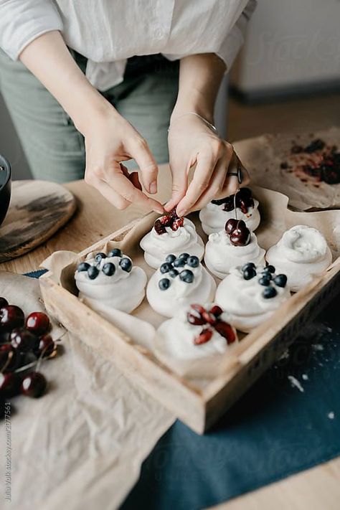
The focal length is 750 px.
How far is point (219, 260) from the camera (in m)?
0.859
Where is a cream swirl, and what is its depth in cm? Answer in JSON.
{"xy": [186, 338], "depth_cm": 74.8}
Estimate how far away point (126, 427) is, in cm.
72.3
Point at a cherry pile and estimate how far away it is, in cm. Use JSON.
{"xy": [209, 323], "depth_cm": 75.4}
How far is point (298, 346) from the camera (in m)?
0.809
